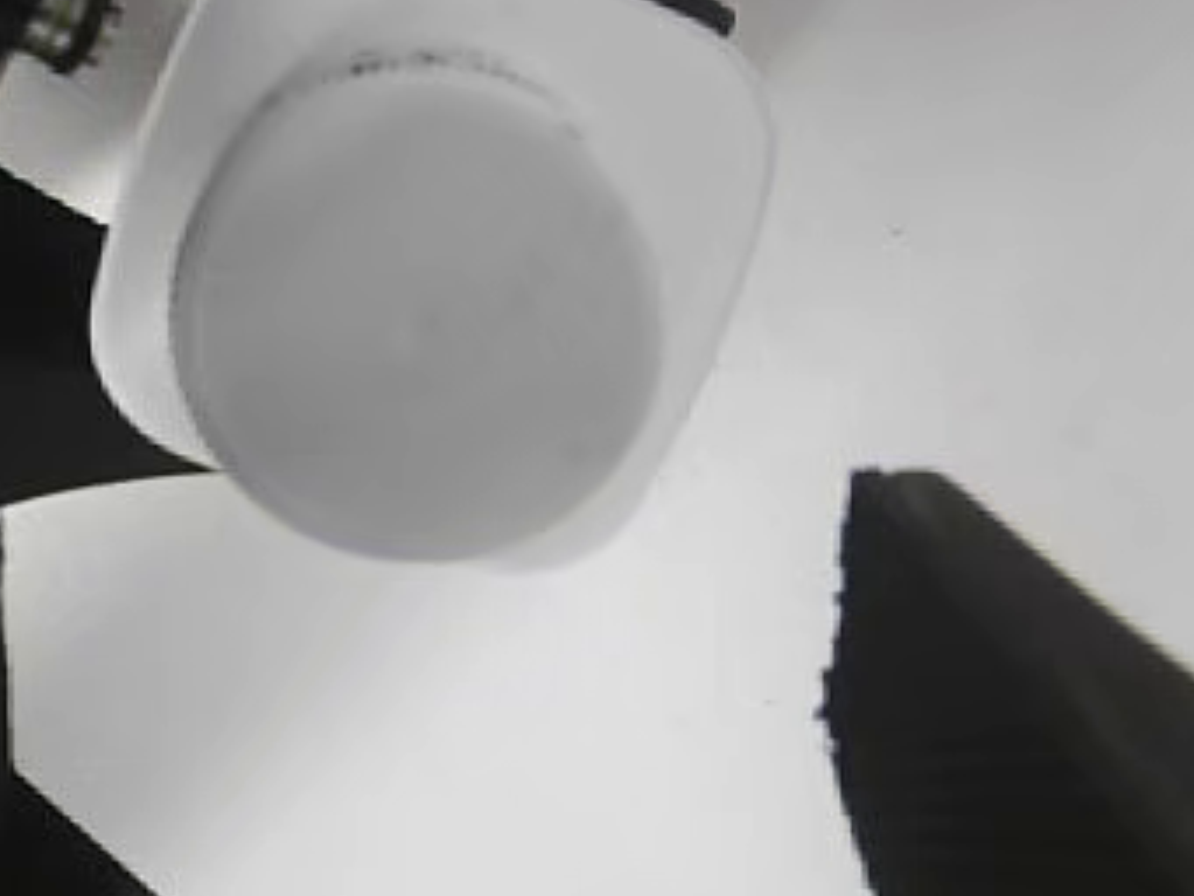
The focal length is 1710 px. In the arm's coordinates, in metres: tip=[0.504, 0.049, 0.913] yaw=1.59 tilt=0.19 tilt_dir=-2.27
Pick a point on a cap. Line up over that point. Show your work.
Cap: at (414, 309)
Spot straight below the gripper: (459, 469)
Gap right in the picture ~ -0.005 m
Gap up in the picture ~ 0.013 m
Picture right, in the arm's axes = (cos(yaw), sin(yaw)) = (cos(1.59), sin(1.59)) = (-0.019, 1.000)
Picture up, in the arm's axes = (-sin(yaw), cos(yaw)) = (-1.000, -0.019)
Move = gap right * picture right + gap up * picture up = -0.005 * (-0.019, 1.000) + 0.013 * (-1.000, -0.019) = (-0.013, -0.005) m
Goal = tip + move = (0.504, 0.049) + (-0.013, -0.005) = (0.491, 0.044) m
Length of the move = sqrt((-0.013)**2 + (-0.005)**2) = 0.014 m
Lined up already (within 0.02 m)? 0.014 < 0.02, so yes
